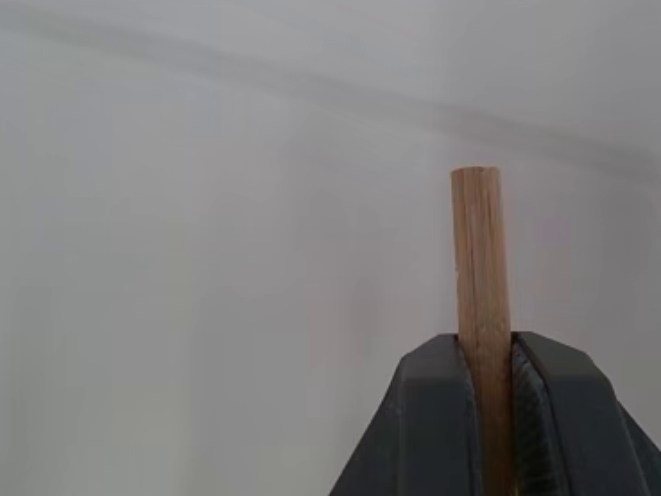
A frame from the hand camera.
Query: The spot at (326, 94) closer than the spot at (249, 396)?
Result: No.
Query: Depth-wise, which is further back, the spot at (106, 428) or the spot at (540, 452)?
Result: The spot at (106, 428).
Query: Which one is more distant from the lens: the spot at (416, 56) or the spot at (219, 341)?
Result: The spot at (416, 56).
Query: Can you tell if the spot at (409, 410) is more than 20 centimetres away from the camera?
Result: No.
